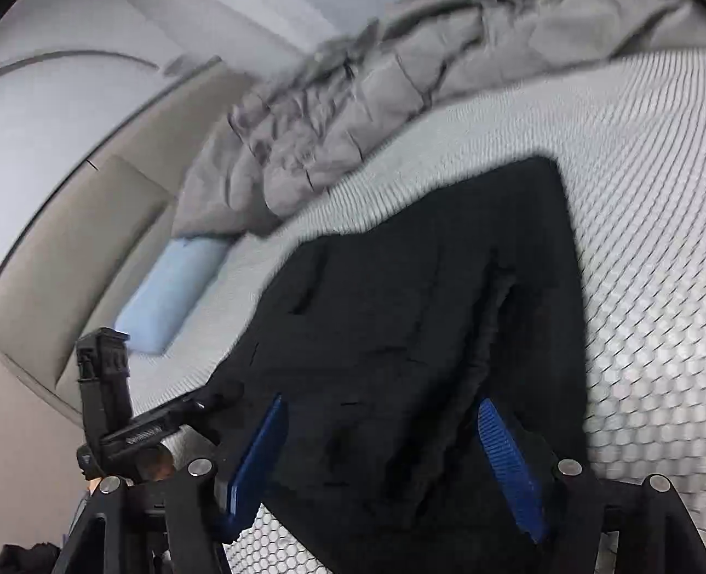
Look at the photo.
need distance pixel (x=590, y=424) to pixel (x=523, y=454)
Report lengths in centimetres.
7.7 centimetres

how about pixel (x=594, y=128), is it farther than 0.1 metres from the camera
Yep

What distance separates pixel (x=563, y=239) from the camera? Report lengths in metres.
0.177 metres

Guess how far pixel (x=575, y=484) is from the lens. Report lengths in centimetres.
5.5 centimetres

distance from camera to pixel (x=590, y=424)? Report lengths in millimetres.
113 millimetres

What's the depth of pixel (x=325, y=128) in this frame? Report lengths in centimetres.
68.0 centimetres

